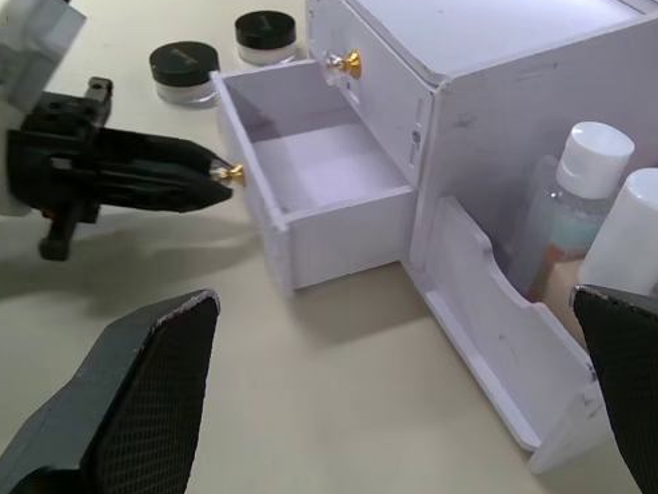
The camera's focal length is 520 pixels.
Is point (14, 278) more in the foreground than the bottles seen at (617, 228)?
Nope.
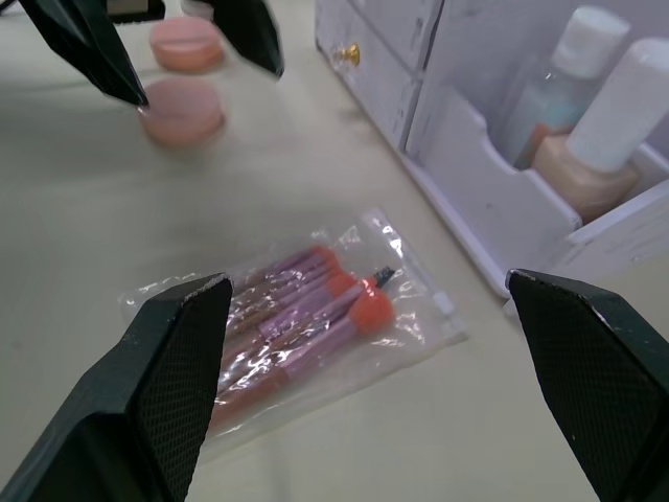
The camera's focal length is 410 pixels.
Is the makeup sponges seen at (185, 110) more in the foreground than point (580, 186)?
Nope.
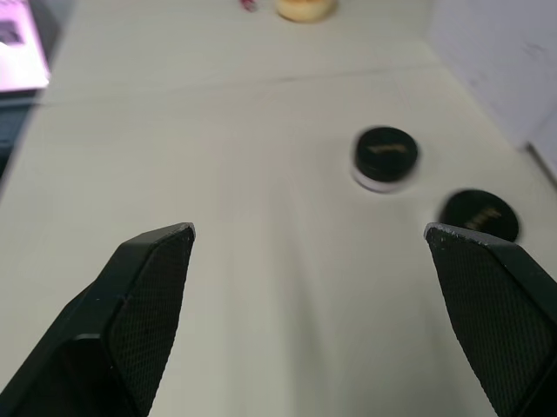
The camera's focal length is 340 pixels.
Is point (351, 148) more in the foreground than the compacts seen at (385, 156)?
Nope.
